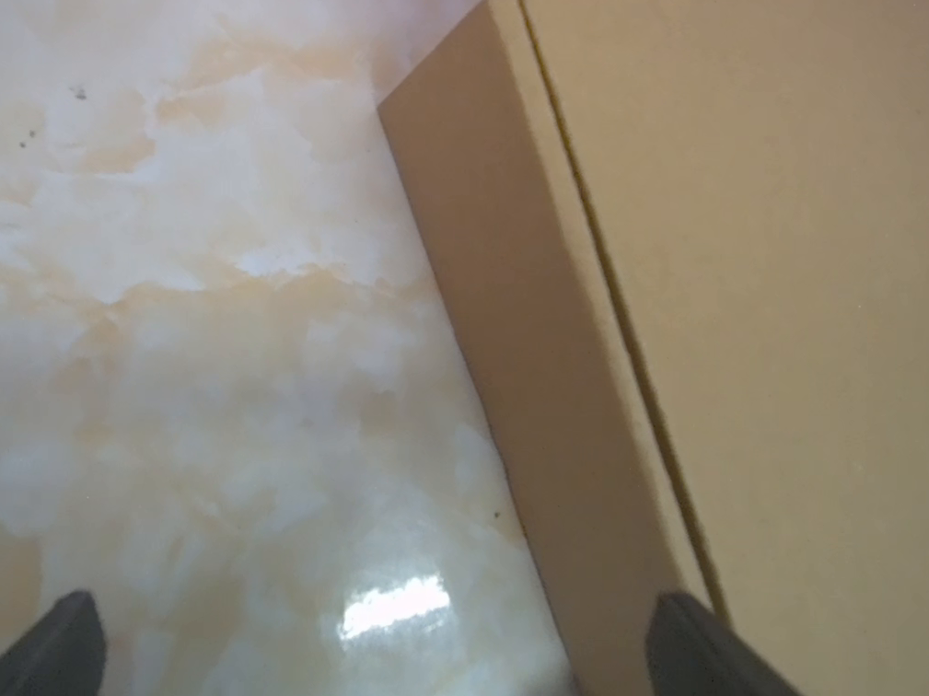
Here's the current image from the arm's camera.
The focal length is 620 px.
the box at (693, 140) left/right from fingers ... right by 6.1 cm
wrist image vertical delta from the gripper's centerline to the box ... up by 5.6 cm
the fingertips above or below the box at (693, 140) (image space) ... below
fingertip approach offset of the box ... 5.5 cm
